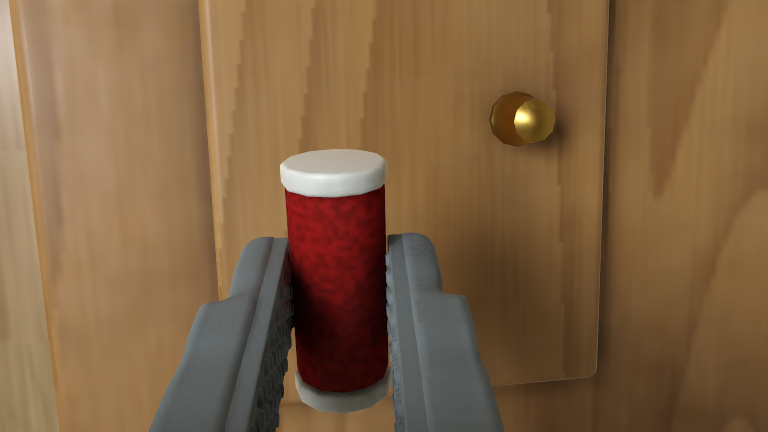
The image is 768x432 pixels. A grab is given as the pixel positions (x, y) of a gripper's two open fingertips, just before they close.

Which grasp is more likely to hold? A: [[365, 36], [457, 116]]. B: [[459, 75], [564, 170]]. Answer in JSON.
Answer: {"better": "B", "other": "misses"}

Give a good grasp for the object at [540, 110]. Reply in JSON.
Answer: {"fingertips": [[509, 173], [524, 63]]}

